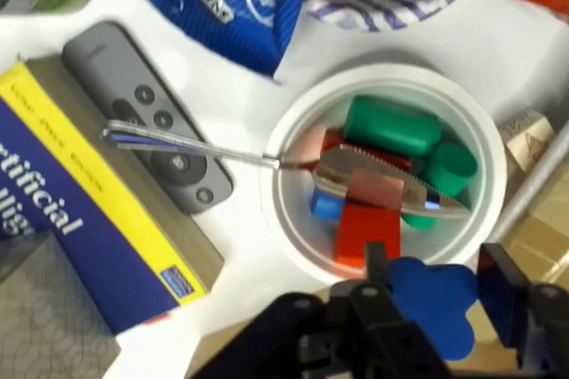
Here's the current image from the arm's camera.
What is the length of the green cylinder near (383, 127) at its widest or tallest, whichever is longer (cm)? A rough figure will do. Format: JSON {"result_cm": 6}
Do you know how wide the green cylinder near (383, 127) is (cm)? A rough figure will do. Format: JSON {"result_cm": 3}
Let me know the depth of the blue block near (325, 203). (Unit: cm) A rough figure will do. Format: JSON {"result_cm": 31}
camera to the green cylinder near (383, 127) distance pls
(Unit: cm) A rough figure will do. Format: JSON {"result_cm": 29}
